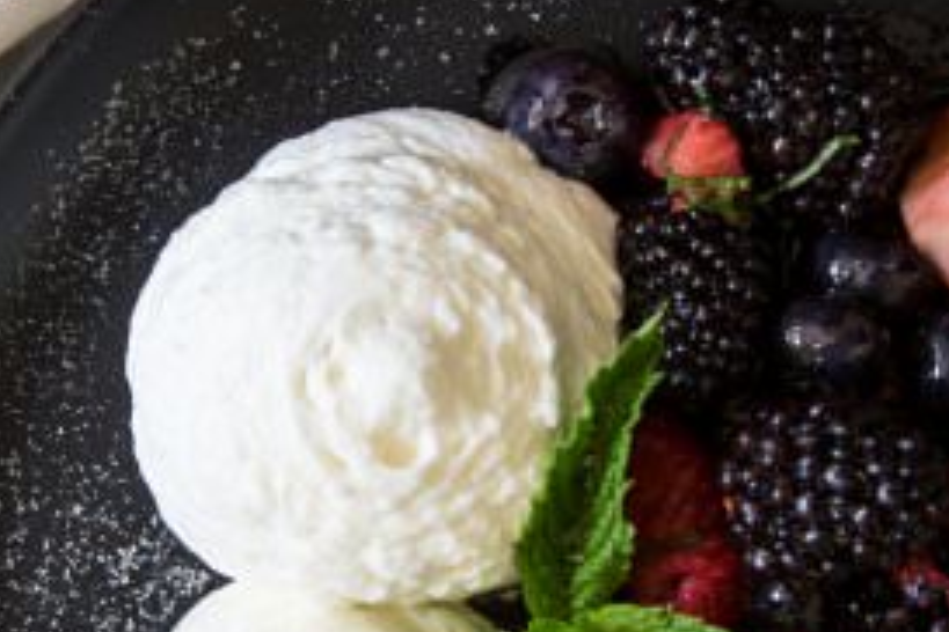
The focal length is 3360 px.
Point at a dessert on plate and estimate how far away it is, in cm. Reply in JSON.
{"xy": [370, 355], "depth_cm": 34.9}
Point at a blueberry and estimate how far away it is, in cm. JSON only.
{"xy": [571, 112], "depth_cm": 37.1}
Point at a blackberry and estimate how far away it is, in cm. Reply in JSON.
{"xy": [797, 95], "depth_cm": 36.2}
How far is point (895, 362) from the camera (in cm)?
36.7
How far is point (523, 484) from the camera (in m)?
0.359
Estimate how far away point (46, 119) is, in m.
0.380
